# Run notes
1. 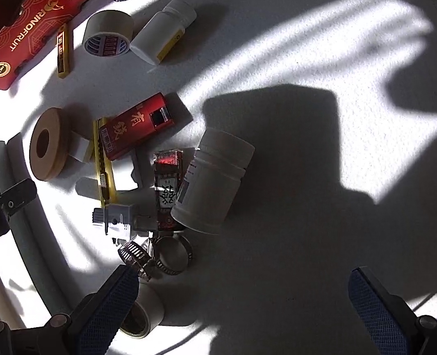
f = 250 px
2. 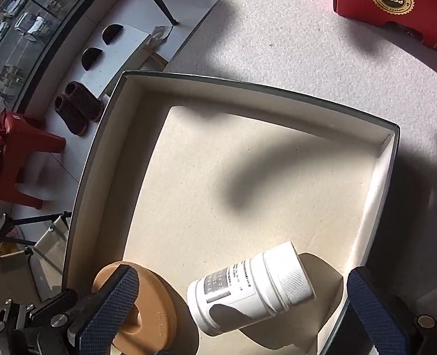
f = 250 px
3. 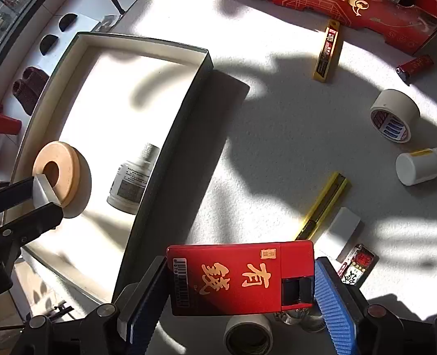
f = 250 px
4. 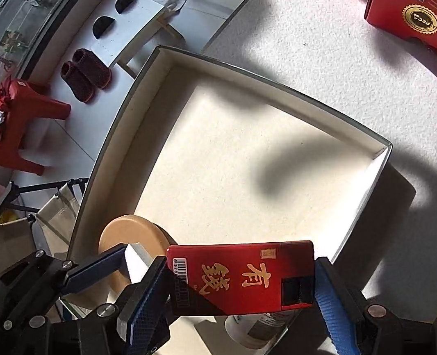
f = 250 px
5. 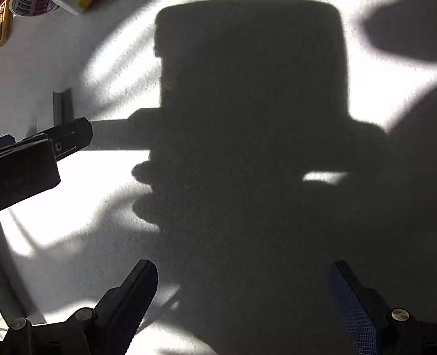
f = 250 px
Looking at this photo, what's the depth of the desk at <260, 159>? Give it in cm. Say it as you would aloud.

Fifteen centimetres.

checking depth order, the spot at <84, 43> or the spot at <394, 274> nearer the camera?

The spot at <394, 274>.

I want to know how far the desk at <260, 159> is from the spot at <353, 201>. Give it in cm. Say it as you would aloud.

Six centimetres.

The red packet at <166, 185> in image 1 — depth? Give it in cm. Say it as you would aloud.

Twenty-one centimetres.

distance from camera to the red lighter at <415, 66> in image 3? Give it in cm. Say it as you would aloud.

Twenty-three centimetres.

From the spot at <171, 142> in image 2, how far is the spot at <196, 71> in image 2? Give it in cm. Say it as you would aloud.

Seven centimetres.

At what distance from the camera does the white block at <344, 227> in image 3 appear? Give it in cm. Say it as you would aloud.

Twenty-two centimetres.

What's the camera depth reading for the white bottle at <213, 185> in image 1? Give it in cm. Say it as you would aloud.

Seventeen centimetres.

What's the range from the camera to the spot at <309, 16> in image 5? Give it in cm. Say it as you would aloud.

Thirteen centimetres.

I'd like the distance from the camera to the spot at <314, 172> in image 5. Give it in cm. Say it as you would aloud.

Fourteen centimetres.

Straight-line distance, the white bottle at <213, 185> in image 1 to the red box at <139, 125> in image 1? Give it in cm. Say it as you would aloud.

Nine centimetres.

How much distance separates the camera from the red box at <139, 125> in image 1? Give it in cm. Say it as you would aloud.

Twenty-one centimetres.

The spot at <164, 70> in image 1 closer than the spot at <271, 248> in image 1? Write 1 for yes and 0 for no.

0

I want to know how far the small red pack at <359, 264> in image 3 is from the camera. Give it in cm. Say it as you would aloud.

Twenty-two centimetres.

